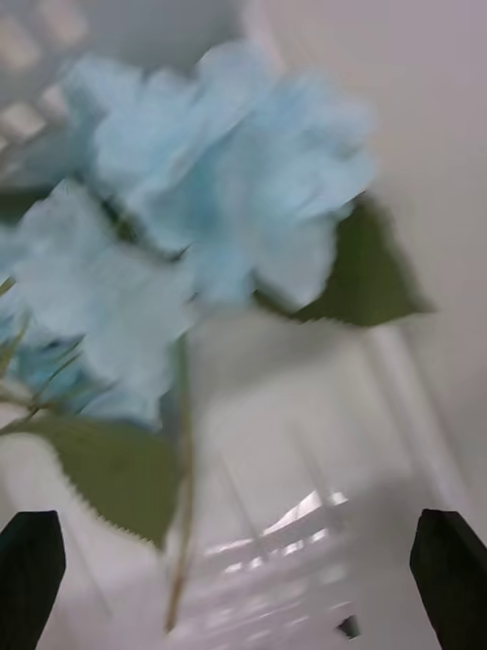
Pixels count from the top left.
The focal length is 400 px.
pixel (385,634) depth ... 25.1 centimetres
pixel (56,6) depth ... 24.7 centimetres
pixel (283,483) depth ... 24.9 centimetres
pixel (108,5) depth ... 24.5 centimetres
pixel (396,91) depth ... 23.6 centimetres
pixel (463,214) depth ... 23.7 centimetres
